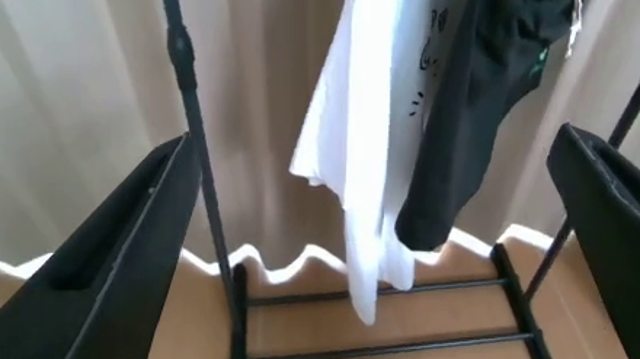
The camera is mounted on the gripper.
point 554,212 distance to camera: 131.6 cm
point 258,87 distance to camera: 90.9 cm
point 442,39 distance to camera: 59.8 cm
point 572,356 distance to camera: 115.1 cm
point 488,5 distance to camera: 46.6 cm
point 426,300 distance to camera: 128.8 cm
